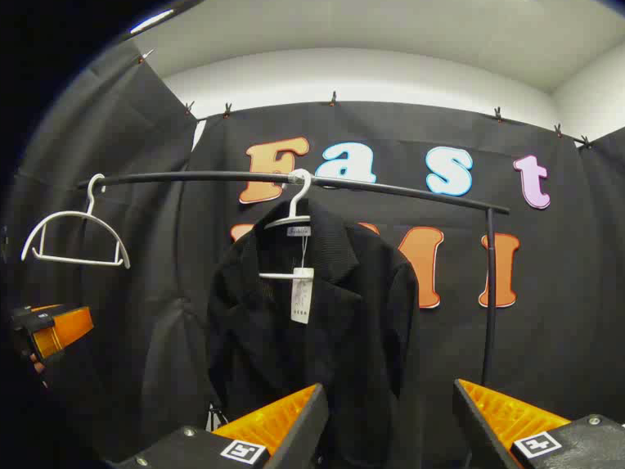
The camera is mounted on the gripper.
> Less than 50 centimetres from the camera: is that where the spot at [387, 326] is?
Yes.
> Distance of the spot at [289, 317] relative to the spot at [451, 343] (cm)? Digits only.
67.4
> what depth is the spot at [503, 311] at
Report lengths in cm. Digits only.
72.5
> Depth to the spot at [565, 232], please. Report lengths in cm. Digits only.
71.3
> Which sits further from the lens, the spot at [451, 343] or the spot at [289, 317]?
spot at [451, 343]
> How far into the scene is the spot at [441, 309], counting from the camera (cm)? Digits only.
78.8
